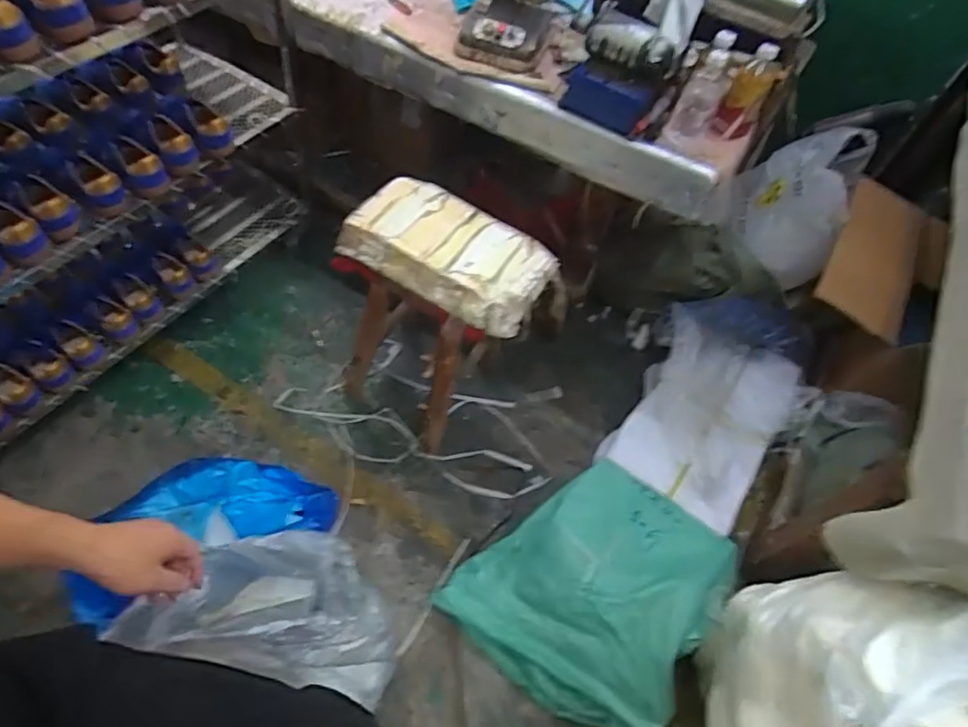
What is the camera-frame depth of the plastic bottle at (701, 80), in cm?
117.8
